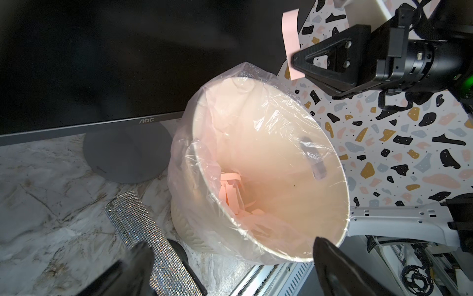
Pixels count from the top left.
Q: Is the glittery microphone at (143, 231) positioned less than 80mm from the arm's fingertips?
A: Nope
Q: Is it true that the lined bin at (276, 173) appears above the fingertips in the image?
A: Yep.
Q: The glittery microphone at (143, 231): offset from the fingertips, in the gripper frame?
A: In the gripper's own frame, the offset from the fingertips to the glittery microphone at (143, 231) is 105mm to the left, 74mm down and 72mm forward.
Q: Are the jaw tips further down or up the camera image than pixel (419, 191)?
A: In the camera image, the jaw tips appear further down.
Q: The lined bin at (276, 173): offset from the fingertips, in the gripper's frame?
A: The fingertips will meet the lined bin at (276, 173) after a gripper-frame move of 94mm to the right, 113mm down and 247mm forward.
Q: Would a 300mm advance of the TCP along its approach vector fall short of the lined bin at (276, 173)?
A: Nope
